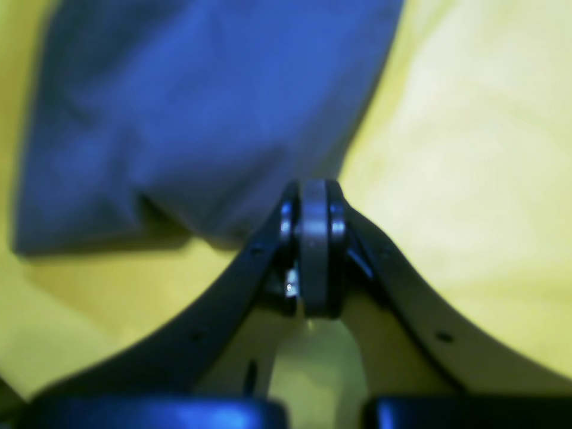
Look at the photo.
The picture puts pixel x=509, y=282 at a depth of 193 millimetres.
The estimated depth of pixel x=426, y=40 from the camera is 230 millimetres.
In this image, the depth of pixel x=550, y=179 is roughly 205 millimetres.
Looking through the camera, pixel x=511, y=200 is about 204 millimetres away.
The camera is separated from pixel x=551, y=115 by 214 millimetres.
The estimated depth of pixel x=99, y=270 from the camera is 203 millimetres.
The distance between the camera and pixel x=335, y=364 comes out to 189 millimetres.
